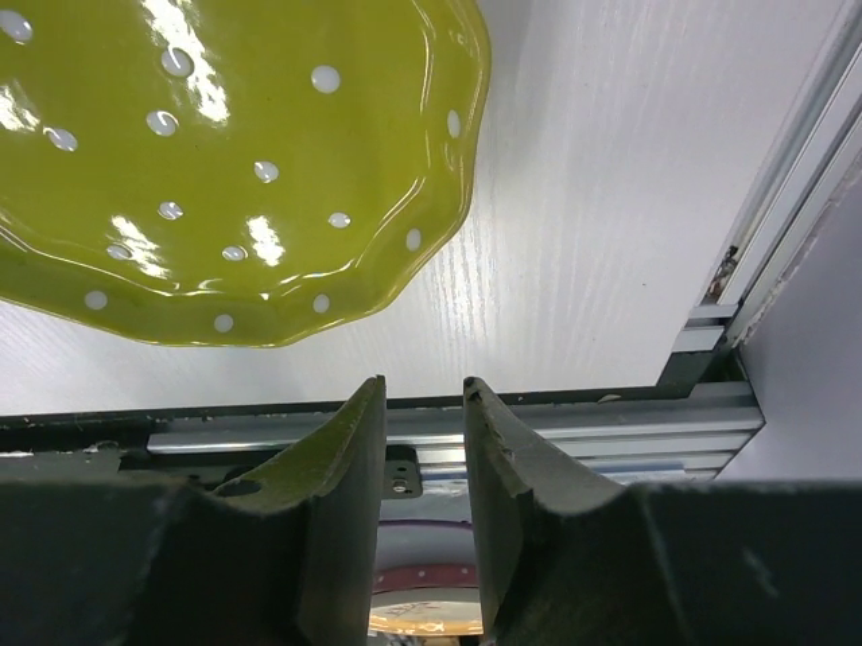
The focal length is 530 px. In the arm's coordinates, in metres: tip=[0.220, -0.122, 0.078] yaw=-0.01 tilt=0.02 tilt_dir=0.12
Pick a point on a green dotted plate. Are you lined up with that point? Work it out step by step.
Green dotted plate: pixel (232, 174)
Going straight down, the gripper lands at: (422, 271)
Offset right in the picture ≈ -0.059 m
Offset up in the picture ≈ 0.029 m
Picture right, in the arm's axes = (cos(yaw), sin(yaw)) = (cos(-0.01), sin(-0.01)) = (1.000, -0.010)
Picture up, in the arm's axes = (-sin(yaw), cos(yaw)) = (0.010, 1.000)
Move = offset right × picture right + offset up × picture up = -0.059 × (1.000, -0.010) + 0.029 × (0.010, 1.000) = (-0.059, 0.030) m
Target = tip + move = (0.220, -0.122) + (-0.059, 0.030) = (0.161, -0.092) m
Distance to move = √((-0.059)² + 0.030²) = 0.066 m
Lined up (within 0.02 m)? 0.066 ≥ 0.02, so no
